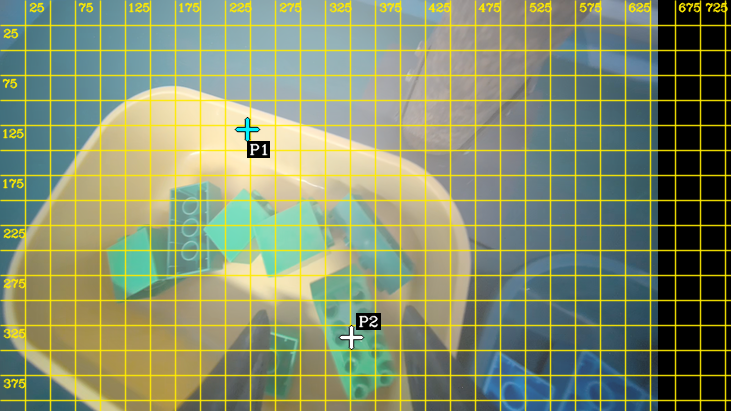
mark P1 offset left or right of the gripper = left: 5.8 centimetres
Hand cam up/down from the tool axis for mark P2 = down
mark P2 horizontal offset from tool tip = right: 1.2 centimetres
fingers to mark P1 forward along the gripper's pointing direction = 10.4 centimetres
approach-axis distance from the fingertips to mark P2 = 1.4 centimetres
